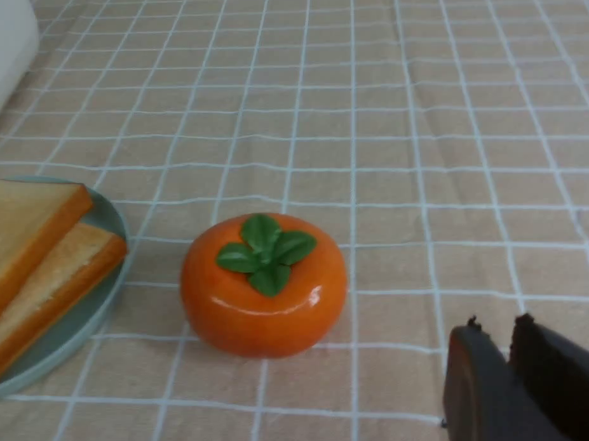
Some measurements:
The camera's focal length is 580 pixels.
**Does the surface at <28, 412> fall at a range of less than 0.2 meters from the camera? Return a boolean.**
False

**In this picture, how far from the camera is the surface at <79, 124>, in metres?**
0.496

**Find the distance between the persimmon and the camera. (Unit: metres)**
0.278

